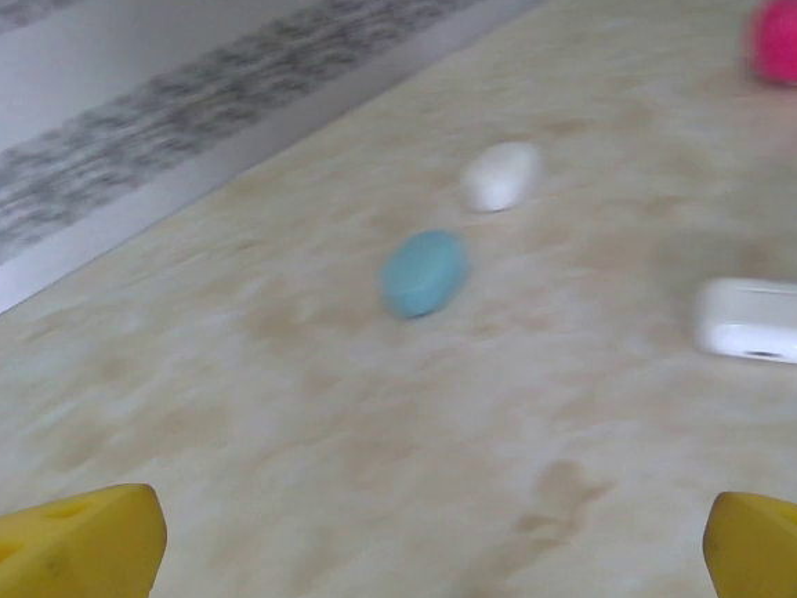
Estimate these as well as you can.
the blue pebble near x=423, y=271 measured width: 6.0cm.
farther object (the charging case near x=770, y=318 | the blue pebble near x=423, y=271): The blue pebble.
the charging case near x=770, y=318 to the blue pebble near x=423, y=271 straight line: 17.9cm.
